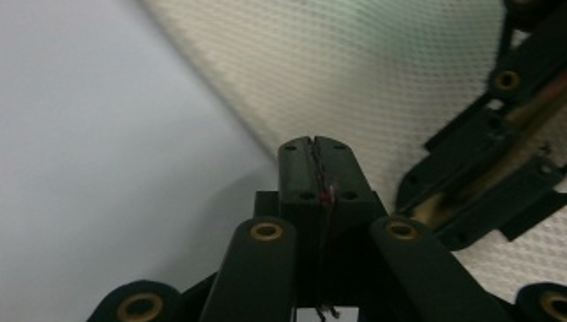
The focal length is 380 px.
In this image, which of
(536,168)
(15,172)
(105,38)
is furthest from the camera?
(105,38)

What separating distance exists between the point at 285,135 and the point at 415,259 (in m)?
0.086

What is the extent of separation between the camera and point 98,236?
11.8cm

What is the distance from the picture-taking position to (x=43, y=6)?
0.158 m

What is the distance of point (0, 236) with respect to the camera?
0.114 meters

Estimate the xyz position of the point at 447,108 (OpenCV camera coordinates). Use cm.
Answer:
(6.8, -2.2, 15.9)

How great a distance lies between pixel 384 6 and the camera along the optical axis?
0.180 metres

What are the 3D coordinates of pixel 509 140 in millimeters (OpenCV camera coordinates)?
(66, -6, 112)

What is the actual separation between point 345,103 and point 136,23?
9.4cm

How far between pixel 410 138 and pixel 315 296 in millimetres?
93

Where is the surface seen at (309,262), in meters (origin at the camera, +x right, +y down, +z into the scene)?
(0.005, 0.020, 0.075)

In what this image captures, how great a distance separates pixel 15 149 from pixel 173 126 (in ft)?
0.174

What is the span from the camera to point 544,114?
11.9 centimetres

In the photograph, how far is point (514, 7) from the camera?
0.344ft

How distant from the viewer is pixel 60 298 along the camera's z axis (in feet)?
0.355

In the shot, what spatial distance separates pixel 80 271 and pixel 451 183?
0.114 meters

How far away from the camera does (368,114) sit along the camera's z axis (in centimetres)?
15.3

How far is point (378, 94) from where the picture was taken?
159 mm

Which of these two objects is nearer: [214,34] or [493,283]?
[493,283]

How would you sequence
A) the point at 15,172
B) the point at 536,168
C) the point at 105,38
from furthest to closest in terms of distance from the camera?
1. the point at 105,38
2. the point at 15,172
3. the point at 536,168

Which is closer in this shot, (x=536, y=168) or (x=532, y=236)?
(x=536, y=168)

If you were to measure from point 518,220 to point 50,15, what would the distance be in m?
0.187

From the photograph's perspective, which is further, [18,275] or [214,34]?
[214,34]
